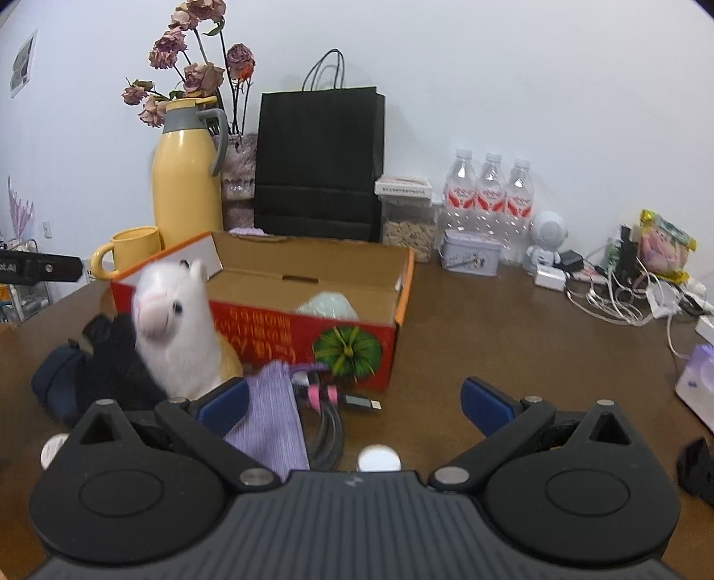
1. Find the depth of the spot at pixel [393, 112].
62.3 centimetres
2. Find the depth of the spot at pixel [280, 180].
63.3 centimetres
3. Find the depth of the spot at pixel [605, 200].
56.7 centimetres
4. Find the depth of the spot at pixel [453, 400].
28.0 centimetres
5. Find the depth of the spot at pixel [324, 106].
55.3 centimetres
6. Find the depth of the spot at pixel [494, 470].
5.9 centimetres
